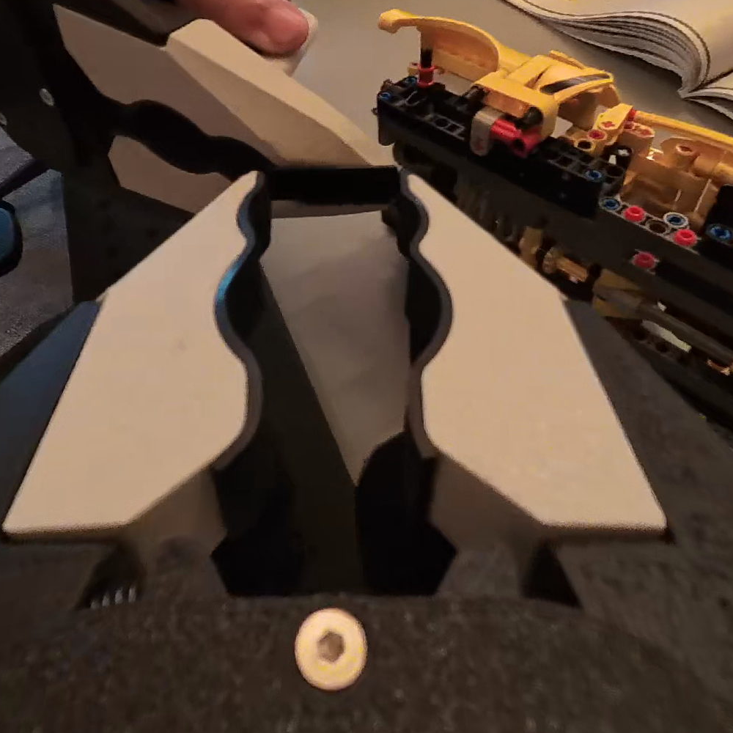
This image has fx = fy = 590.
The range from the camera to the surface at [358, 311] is 303 mm.
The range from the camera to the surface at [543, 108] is 183 mm.
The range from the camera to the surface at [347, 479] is 245 mm.
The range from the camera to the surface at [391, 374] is 283 mm.
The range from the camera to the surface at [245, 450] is 74 mm.
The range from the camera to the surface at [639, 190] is 239 mm.
